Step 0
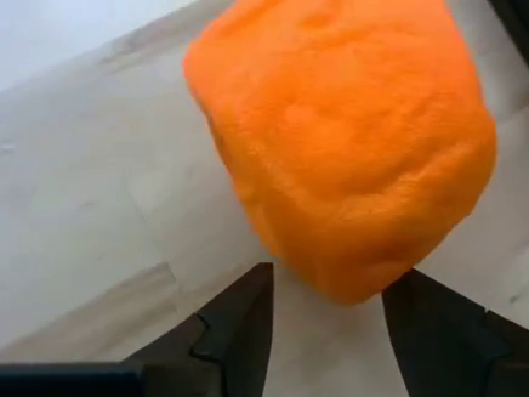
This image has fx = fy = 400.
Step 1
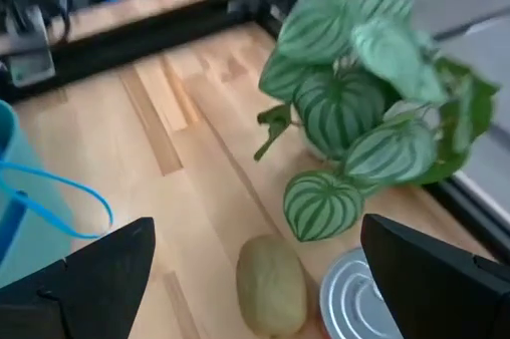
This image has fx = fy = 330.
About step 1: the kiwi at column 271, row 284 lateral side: right
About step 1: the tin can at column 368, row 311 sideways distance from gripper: 7.6 cm right
